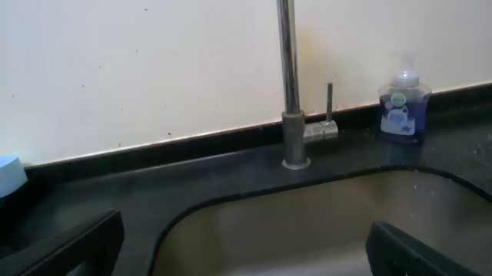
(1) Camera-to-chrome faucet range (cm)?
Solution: 42.3 cm
